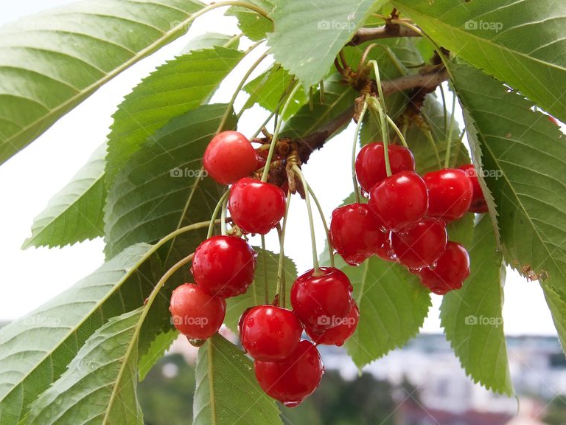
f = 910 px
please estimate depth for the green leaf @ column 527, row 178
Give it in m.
Estimated at 0.281 metres.
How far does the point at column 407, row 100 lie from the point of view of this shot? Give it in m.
Approximately 0.351 metres.
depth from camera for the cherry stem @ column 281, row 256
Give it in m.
Depth: 0.282 metres.
